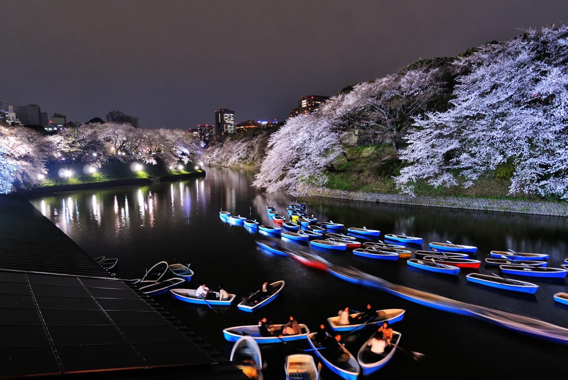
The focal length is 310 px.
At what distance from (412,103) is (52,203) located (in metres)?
41.3

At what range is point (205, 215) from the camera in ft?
92.9

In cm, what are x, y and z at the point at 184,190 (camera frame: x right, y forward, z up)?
(-1448, 4441, 0)

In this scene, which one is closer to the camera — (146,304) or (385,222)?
(146,304)

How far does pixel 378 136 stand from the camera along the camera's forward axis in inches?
1564

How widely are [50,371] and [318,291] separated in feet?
34.7

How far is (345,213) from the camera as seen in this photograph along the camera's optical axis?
28219mm

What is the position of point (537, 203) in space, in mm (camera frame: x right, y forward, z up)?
(19746, 23812, -1081)

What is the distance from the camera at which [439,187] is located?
29.2 metres

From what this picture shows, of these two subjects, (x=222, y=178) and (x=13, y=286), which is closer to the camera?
(x=13, y=286)

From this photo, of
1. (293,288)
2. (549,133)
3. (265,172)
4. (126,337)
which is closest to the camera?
(126,337)

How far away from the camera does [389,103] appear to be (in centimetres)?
3569

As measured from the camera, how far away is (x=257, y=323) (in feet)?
35.6

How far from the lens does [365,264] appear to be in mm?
16219

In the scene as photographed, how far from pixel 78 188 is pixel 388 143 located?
144 feet

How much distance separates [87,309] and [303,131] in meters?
30.7

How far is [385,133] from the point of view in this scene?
36656 mm

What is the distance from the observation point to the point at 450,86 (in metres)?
36.8

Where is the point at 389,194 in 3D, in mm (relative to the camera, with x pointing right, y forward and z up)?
(10933, 31594, -517)

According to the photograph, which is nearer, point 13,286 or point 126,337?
point 126,337

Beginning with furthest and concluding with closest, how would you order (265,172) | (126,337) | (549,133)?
(265,172) → (549,133) → (126,337)

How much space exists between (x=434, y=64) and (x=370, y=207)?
2036 centimetres

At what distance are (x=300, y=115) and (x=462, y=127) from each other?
737 inches
